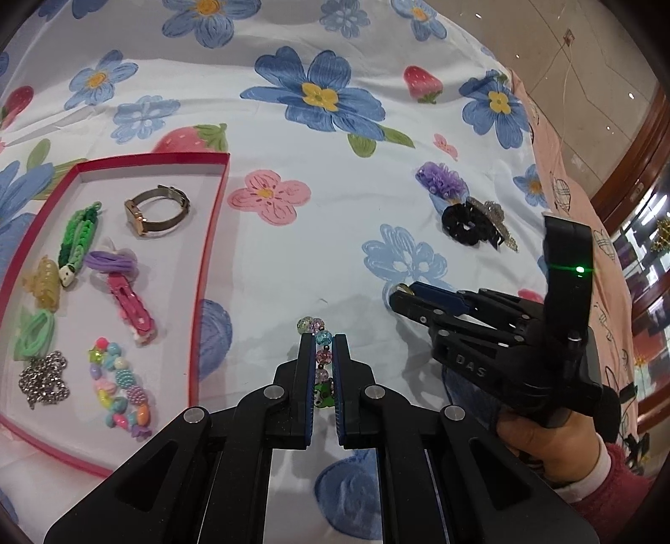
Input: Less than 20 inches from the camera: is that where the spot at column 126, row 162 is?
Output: Yes
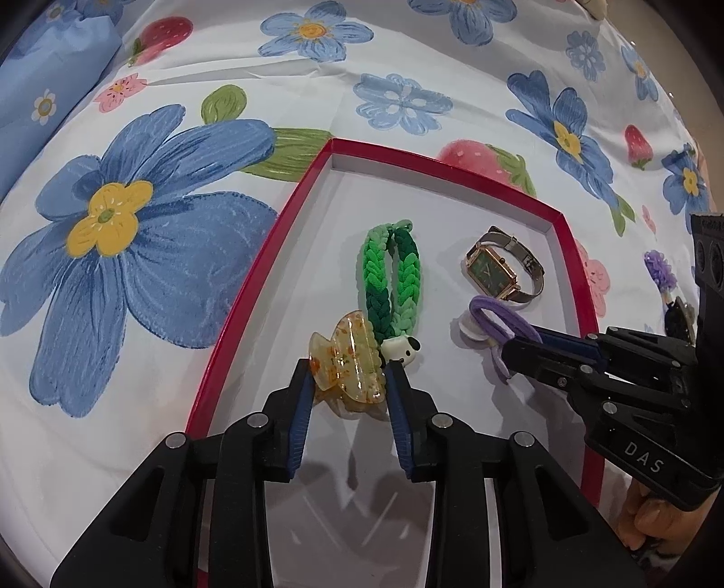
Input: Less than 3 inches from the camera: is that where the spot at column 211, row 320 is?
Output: No
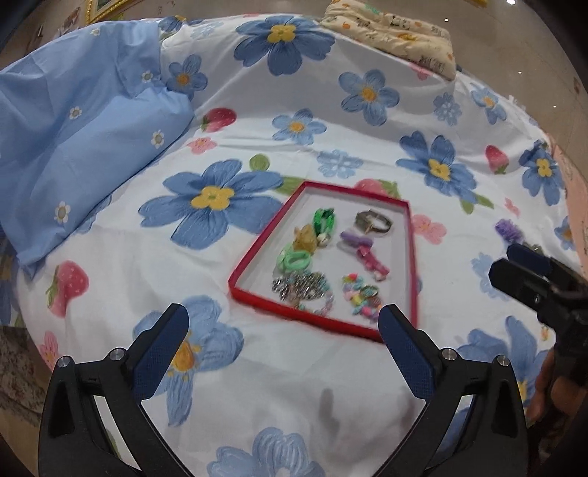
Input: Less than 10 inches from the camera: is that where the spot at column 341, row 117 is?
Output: No
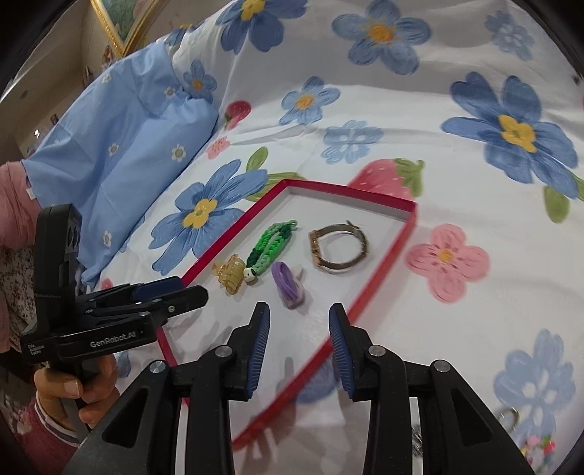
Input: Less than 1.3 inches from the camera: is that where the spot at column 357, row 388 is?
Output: No
